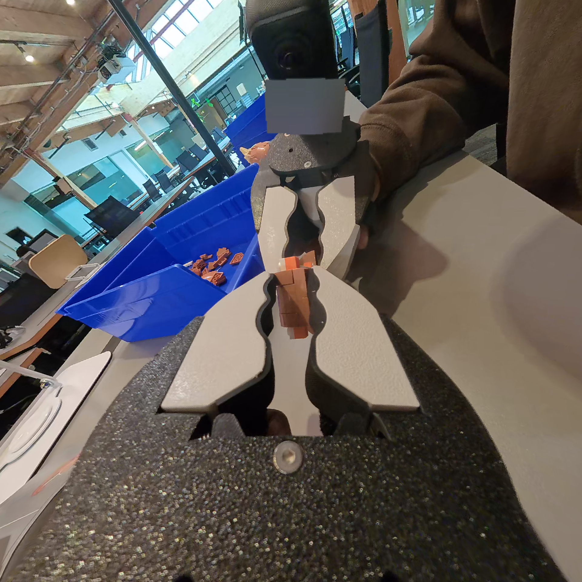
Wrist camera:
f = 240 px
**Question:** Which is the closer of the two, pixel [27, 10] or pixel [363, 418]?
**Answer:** Pixel [363, 418]

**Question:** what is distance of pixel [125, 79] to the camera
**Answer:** 4.84 metres

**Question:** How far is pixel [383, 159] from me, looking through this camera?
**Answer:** 0.27 metres

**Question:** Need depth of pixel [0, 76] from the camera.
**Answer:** 3.78 metres

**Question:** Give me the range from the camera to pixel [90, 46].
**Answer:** 4.19 metres

